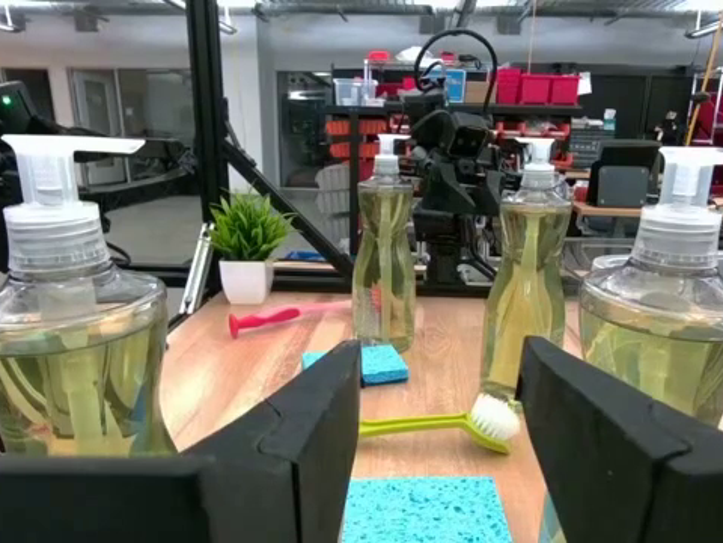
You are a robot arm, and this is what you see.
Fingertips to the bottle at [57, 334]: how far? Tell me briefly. 12.8 centimeters, roughly.
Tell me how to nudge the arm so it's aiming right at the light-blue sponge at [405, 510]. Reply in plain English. 0.1 centimeters to the left and 19.7 centimeters down, then it's aligned.
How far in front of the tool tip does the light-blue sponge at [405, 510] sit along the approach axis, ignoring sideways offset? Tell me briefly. 14.4 centimeters ahead.
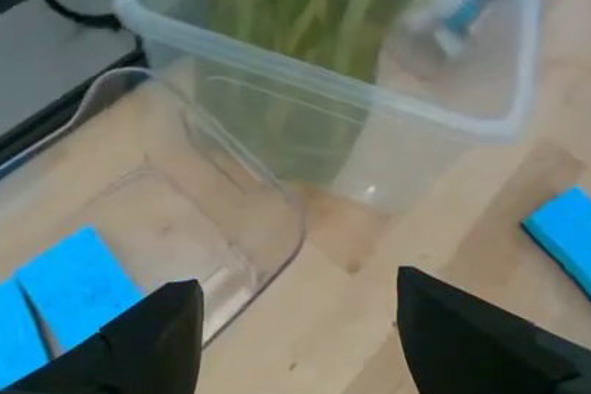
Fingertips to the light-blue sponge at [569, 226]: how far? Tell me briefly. 37.7 centimeters, roughly.
